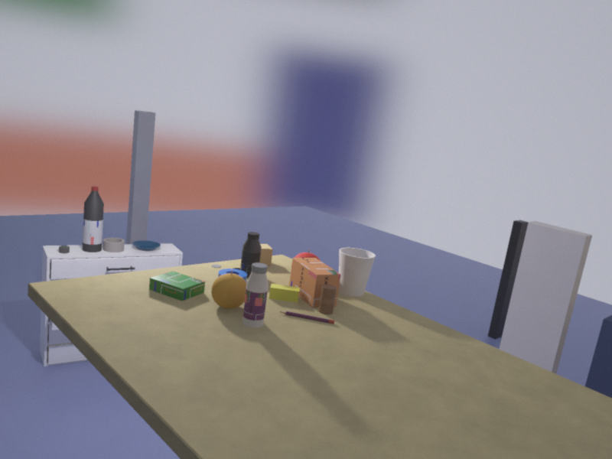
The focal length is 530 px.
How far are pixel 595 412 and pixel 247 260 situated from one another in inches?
31.41

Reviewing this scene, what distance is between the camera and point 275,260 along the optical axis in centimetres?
151.3

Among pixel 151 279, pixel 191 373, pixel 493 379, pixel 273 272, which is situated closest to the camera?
pixel 191 373

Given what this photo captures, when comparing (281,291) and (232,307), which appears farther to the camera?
(281,291)

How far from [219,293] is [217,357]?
206mm

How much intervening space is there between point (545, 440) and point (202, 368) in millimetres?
533

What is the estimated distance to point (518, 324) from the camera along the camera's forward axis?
256.0cm

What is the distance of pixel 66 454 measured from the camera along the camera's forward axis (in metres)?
1.942

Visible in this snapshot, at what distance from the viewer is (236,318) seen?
1070mm

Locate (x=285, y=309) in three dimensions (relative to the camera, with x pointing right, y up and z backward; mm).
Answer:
(-44, -174, -1155)

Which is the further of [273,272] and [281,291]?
[273,272]

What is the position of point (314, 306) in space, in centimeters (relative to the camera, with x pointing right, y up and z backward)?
(1.8, -17.2, -118.5)

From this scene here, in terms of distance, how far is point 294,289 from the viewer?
120.6 cm

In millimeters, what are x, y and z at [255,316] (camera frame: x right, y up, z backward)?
(-97, -169, -1033)

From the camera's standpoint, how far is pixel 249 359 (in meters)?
0.905

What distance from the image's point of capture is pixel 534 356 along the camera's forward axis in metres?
2.511

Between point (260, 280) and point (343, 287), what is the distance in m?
0.337

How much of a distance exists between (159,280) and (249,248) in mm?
252

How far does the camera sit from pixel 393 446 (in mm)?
719

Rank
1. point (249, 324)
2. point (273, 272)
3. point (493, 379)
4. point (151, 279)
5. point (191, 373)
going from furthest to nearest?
point (273, 272)
point (151, 279)
point (249, 324)
point (493, 379)
point (191, 373)

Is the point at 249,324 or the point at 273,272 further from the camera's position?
the point at 273,272

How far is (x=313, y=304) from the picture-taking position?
3.881 feet

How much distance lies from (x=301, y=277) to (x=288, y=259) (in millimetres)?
311
